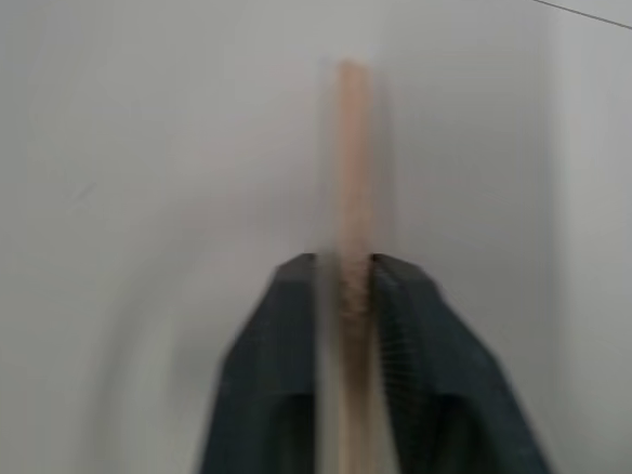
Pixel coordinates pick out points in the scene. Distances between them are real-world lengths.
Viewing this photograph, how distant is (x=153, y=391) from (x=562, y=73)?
13.8 centimetres

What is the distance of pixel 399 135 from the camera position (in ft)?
0.365

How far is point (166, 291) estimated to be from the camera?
0.102 meters

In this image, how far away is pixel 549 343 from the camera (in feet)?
0.336

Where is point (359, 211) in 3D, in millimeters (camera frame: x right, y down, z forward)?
(10, -6, 104)

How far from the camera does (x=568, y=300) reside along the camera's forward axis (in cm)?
10.6

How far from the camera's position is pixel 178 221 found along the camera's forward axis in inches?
4.14

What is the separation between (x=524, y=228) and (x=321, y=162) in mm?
54

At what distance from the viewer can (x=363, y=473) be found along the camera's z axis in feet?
0.290

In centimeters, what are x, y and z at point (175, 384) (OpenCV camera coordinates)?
(-3.2, 3.4, 9.7)

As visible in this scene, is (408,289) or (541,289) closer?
(408,289)

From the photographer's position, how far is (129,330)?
0.100 m

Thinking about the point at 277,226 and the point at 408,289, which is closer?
the point at 408,289

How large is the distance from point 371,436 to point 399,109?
0.261ft

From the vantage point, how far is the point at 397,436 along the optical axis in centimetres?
7.5

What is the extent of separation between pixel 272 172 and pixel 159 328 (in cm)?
4.6

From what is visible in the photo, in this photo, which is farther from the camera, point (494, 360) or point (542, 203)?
point (542, 203)

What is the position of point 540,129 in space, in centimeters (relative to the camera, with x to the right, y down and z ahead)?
(6.1, -2.9, 11.8)

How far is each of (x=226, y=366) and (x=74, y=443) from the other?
0.056 m

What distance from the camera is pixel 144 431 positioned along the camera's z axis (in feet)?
0.312

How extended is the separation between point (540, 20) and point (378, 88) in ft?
0.185
